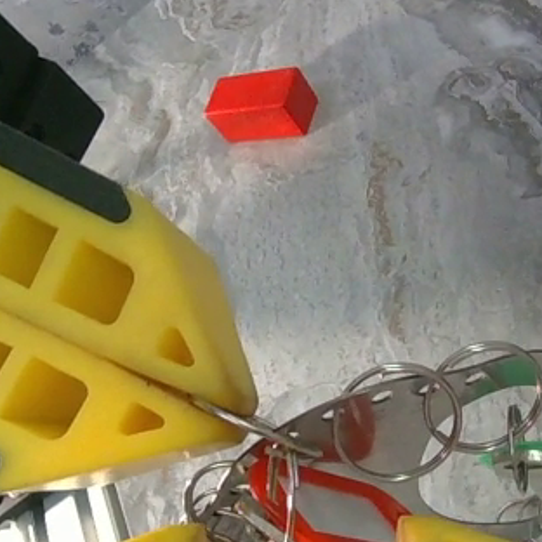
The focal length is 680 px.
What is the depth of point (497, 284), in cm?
30.5
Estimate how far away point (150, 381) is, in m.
0.105
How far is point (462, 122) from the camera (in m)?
0.358
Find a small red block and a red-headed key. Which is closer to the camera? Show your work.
Small red block: at (259, 105), depth ≈ 39.6 cm
Red-headed key: at (337, 515), depth ≈ 11.9 cm
Comparison: 11.9 < 39.6
Answer: red-headed key
